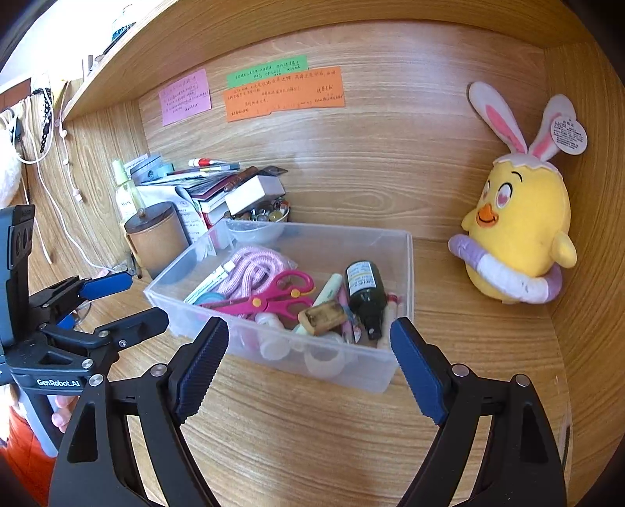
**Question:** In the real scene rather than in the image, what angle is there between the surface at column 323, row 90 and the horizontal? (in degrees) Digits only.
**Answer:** 90

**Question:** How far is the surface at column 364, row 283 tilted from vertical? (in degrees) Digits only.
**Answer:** 79

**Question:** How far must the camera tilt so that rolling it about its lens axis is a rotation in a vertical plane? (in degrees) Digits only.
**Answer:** 34

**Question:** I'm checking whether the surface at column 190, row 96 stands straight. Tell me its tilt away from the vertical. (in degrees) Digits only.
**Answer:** 0

